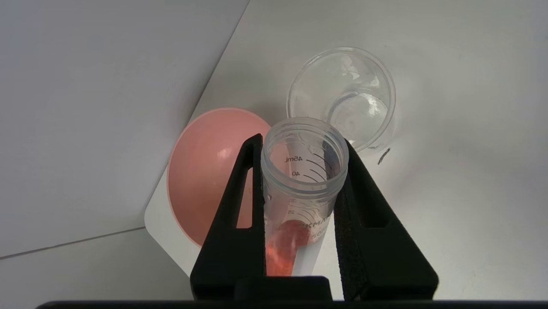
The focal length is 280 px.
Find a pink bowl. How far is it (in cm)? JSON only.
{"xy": [214, 136], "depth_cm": 32.0}
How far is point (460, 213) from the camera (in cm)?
25.8
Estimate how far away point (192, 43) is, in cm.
33.3
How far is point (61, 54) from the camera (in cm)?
23.3
